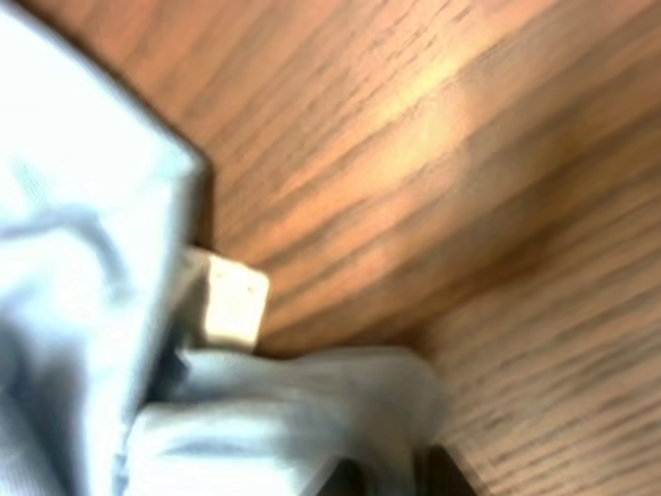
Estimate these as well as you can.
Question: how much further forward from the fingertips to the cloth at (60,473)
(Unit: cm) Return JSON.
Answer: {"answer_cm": 4.4}

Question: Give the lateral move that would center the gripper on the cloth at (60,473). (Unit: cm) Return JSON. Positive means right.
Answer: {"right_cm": -10.2}

